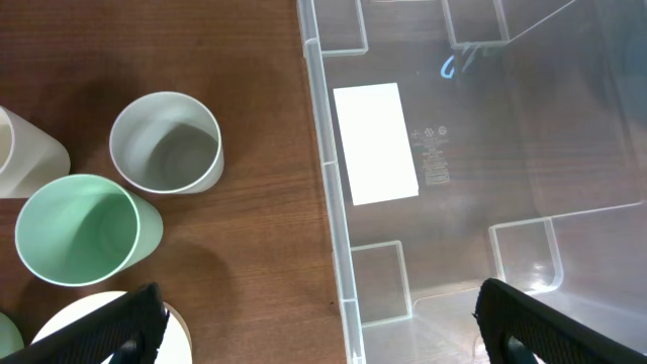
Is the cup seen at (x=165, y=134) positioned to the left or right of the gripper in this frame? Left.
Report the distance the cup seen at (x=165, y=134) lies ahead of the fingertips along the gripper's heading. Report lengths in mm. Roughly 215mm.
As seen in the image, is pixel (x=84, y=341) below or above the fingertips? Below.
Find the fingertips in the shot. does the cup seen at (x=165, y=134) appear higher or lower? Higher.
